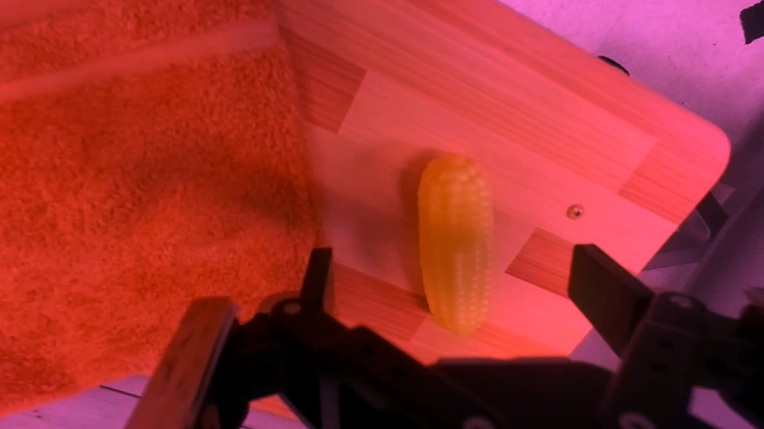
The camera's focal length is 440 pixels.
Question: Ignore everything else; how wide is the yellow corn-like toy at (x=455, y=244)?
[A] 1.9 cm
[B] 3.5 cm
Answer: [B] 3.5 cm

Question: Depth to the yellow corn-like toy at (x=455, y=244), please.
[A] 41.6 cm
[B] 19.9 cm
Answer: [B] 19.9 cm

